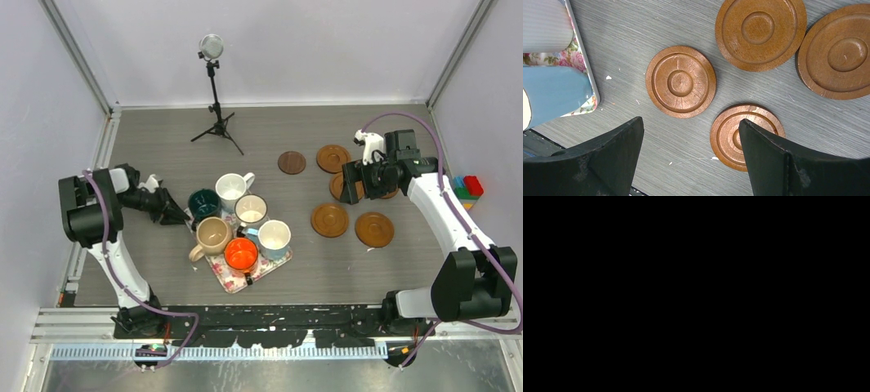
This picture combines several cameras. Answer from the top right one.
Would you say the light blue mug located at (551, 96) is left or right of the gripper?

Left.

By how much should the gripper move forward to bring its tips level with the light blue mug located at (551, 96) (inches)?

3.1 in.

